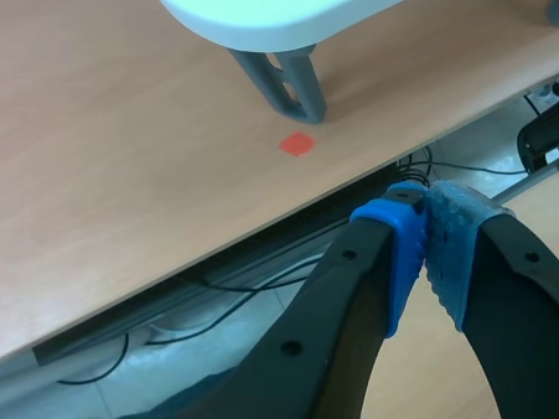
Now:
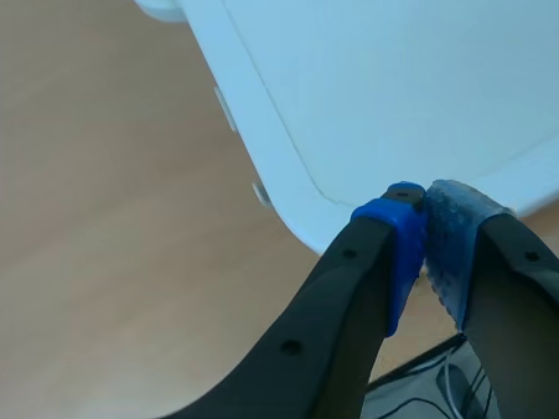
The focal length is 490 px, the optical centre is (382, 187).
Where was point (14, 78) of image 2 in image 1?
out of view
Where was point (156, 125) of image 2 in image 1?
out of view
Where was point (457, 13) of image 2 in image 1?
out of view
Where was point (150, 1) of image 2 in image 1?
out of view
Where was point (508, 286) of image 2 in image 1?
on the gripper
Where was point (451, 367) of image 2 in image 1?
hidden
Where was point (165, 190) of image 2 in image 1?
[48, 21]
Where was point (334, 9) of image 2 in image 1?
out of view
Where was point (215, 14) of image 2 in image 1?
out of view
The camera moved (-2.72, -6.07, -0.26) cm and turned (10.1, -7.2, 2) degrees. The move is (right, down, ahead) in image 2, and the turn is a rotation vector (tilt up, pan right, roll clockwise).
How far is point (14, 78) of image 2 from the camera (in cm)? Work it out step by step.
Same point in image 1: out of view, so can't triangulate
Estimated depth ≈ 54.8 cm
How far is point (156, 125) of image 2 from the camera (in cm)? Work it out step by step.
Same point in image 1: out of view, so can't triangulate
Estimated depth ≈ 50.7 cm
